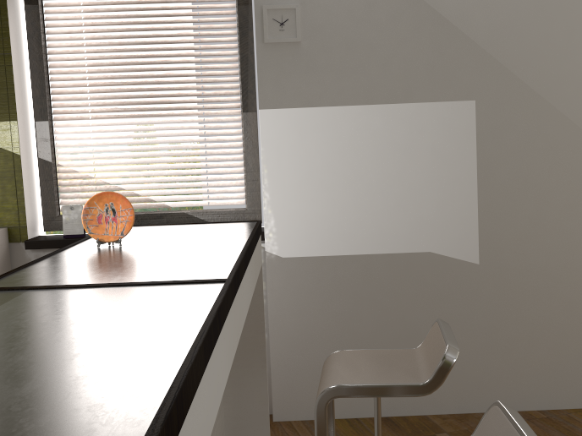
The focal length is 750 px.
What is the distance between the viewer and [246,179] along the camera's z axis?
4109 mm

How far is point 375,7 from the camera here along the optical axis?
12.3 feet

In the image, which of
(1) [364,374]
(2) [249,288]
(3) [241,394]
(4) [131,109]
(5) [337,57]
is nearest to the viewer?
(1) [364,374]

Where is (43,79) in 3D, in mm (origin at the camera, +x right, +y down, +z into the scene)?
(-1315, -738, 4070)

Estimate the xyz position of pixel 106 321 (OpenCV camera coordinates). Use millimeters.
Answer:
(-366, 206, 1491)

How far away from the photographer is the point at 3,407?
3.30ft

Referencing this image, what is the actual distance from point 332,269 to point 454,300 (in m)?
0.67

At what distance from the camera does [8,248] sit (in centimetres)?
396

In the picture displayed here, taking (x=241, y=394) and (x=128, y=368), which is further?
(x=241, y=394)

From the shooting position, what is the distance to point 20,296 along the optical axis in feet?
5.90

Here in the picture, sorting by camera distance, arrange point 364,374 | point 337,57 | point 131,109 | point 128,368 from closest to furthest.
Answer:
1. point 128,368
2. point 364,374
3. point 337,57
4. point 131,109

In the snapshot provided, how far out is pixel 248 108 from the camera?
4.07 metres

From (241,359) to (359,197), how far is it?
105cm

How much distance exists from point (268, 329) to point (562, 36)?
2139mm

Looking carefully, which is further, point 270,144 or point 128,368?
point 270,144

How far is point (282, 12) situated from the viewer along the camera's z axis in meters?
3.74

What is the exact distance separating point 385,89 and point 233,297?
2.18m

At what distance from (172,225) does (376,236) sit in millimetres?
1110

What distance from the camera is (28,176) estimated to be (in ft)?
13.3

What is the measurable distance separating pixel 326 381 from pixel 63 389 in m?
1.35

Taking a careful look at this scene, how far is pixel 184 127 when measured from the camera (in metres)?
4.12

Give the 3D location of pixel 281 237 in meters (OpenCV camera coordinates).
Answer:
(-0.05, 0.10, 3.87)
